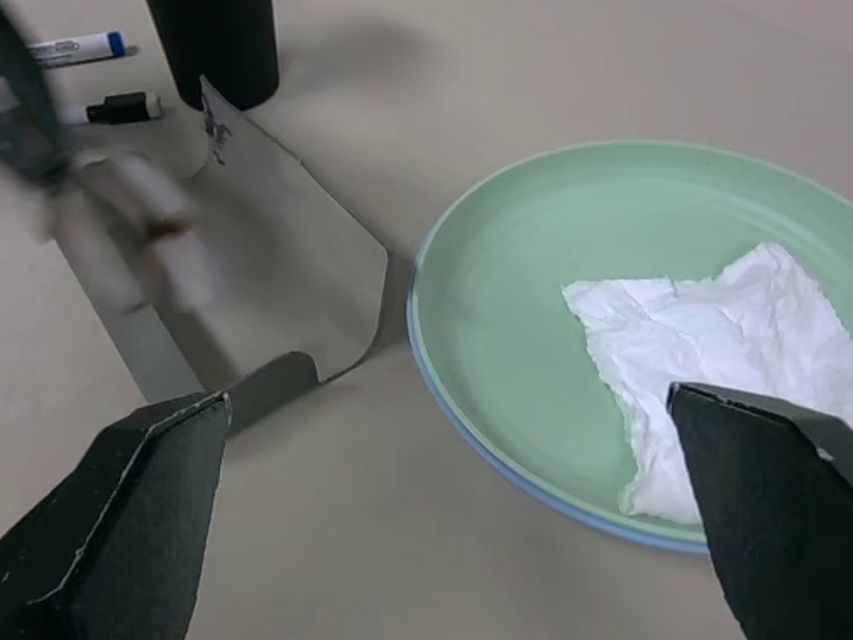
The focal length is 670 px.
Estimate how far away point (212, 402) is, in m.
0.098
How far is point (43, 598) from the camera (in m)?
0.057
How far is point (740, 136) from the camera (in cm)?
35.1
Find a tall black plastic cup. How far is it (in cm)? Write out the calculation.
Position in the image: (205, 11)
Endpoints: (154, 24), (272, 15)
Size in pixels = √((272 − 154)² + (24 − 15)²) = 118 px
Physical size ≈ 6.3 cm
Depth = focal length × physical size ÷ size in pixels = 670 × 6.3 ÷ 118 = 35.8 cm
